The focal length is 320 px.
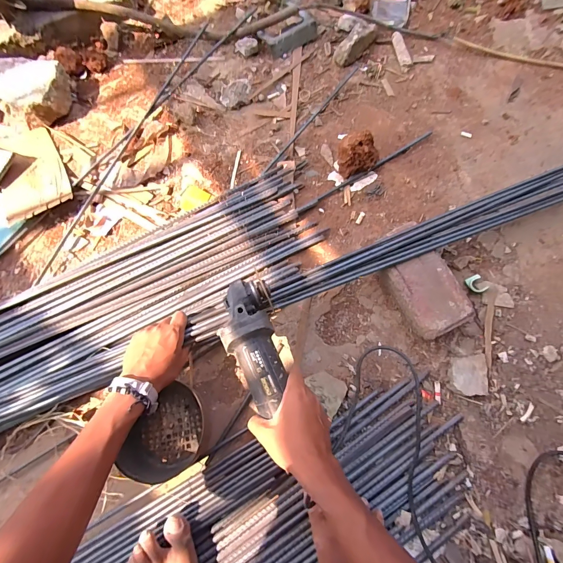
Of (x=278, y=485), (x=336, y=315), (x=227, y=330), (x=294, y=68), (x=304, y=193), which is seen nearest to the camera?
(x=227, y=330)

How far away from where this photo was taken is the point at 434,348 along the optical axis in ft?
1.850

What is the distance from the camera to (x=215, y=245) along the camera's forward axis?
60.7 cm

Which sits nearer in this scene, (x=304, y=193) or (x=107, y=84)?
(x=304, y=193)

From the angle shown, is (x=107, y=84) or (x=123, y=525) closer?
(x=123, y=525)

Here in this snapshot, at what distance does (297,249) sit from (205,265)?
17.7cm

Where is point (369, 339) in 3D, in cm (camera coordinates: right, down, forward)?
(15.9, 10.5, 57.1)

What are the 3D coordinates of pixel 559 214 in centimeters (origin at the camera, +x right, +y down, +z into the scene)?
(53.2, -12.9, 60.4)

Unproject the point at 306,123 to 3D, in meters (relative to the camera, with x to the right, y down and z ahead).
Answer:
(0.055, -0.347, 0.693)

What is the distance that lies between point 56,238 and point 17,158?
193mm

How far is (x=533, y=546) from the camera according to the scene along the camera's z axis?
0.455 meters

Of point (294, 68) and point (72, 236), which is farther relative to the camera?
point (294, 68)

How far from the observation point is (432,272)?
535 mm

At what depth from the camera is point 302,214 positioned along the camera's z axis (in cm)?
64.4

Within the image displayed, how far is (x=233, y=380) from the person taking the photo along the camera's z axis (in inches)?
21.79

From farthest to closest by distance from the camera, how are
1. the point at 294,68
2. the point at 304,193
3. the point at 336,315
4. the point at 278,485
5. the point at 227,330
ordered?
the point at 294,68
the point at 304,193
the point at 336,315
the point at 278,485
the point at 227,330

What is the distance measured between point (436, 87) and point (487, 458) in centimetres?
73.9

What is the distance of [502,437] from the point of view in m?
0.516

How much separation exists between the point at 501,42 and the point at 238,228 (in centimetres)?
74.7

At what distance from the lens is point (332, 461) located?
36.9cm

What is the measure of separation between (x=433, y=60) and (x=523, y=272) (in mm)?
512

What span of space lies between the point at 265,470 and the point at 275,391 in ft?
0.539

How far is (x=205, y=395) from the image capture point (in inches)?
21.45
